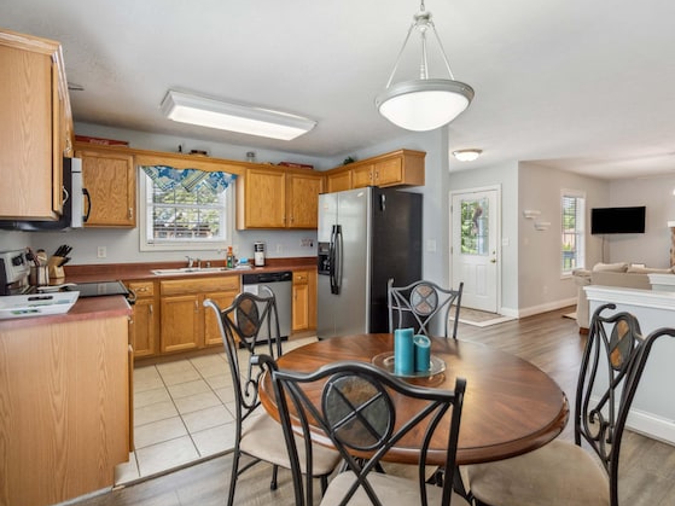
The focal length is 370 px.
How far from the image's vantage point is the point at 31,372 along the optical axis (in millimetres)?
1732

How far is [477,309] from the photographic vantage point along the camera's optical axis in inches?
247

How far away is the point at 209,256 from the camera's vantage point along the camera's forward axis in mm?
4602

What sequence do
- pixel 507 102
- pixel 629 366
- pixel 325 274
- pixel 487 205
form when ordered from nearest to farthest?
pixel 629 366 < pixel 507 102 < pixel 325 274 < pixel 487 205

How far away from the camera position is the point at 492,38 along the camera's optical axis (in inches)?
85.0

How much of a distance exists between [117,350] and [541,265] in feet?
20.3

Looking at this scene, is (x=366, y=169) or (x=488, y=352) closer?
(x=488, y=352)

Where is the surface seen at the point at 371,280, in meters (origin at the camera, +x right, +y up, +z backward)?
(0.35, -0.28, -3.73)

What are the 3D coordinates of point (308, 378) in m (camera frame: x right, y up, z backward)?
(-0.07, -0.29, -0.85)

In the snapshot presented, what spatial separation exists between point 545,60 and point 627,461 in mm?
2544

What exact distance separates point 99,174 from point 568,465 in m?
4.27

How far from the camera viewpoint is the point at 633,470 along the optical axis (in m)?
2.03

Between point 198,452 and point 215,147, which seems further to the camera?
point 215,147

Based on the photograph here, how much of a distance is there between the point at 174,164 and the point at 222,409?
8.94 feet

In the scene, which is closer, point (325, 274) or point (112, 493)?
point (112, 493)

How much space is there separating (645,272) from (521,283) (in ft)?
5.29

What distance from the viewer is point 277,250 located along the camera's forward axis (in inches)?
199

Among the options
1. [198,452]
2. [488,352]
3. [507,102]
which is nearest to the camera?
[488,352]

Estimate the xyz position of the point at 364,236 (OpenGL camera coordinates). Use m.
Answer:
(0.27, 0.17, -3.77)

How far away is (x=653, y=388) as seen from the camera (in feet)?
7.95

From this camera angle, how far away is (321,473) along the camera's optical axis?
1337 mm

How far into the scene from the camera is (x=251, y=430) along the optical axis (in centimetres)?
159

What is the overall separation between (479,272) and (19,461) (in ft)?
19.7
